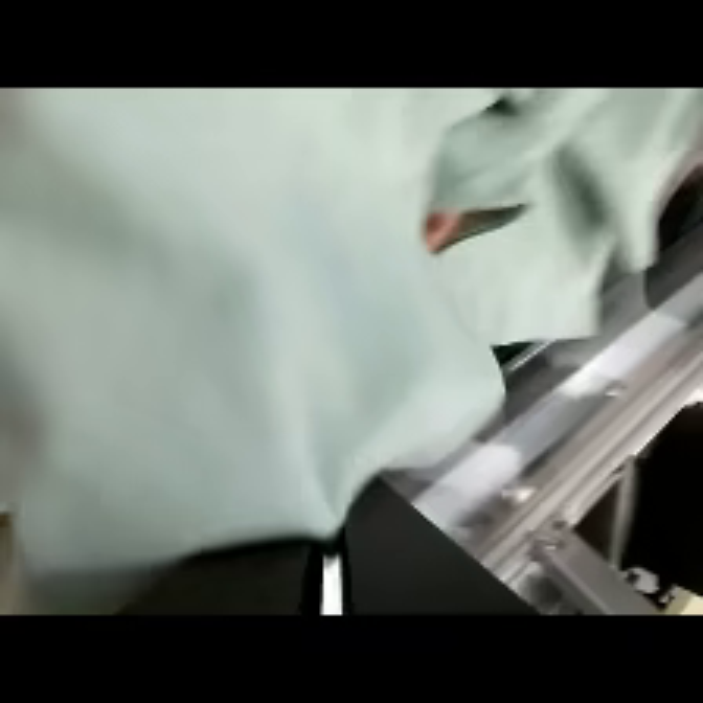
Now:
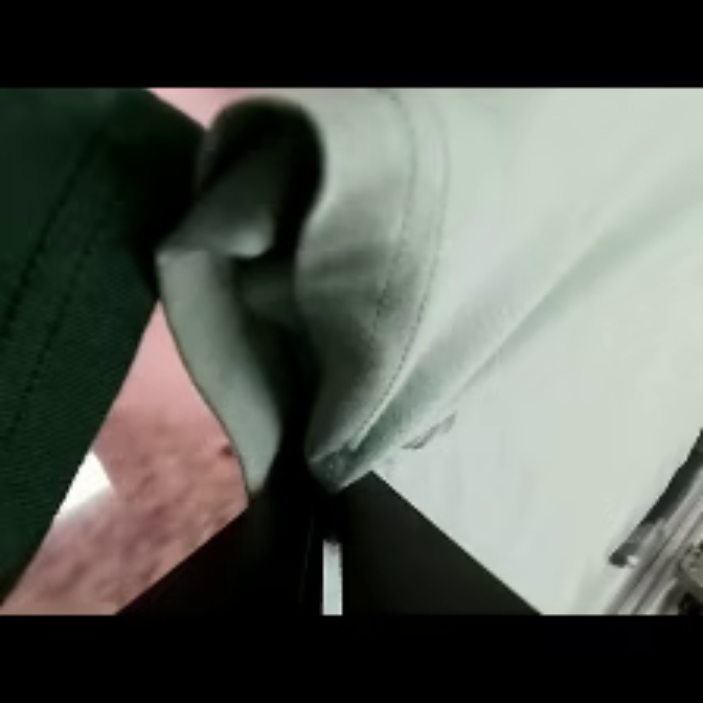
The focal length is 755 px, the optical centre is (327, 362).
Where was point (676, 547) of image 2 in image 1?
[533, 510]
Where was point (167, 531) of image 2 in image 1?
out of view
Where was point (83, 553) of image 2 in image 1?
out of view
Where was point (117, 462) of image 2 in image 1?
out of view
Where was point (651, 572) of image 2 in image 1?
[491, 540]
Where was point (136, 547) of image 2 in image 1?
out of view
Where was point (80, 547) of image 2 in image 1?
out of view
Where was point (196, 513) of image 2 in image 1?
out of view
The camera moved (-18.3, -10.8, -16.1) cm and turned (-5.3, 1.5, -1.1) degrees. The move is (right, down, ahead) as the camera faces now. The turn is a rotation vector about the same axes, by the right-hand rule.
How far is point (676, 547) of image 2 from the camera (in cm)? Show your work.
Same point in image 1: (533, 510)
Lens distortion: small
Without the rotation = (533, 510) rotated by (5.3, -1.5, 1.1) degrees = (507, 441)
Shift in x = 507 − 676 = -169 px
Pixels from centre = 507 − 327 = 180 px
Depth = (focal length × move right − pixels from centre × move ahead) / shift = (755 × (-18.3) − 180 × (-16.1)) / (-169) = (-13816.5 − (-2898)) / (-169) = -10918.5 / (-169) = 64.6 cm
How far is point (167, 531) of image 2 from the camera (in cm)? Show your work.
Same point in image 1: out of view, so can't triangulate
Estimated depth ≈ 21.9 cm
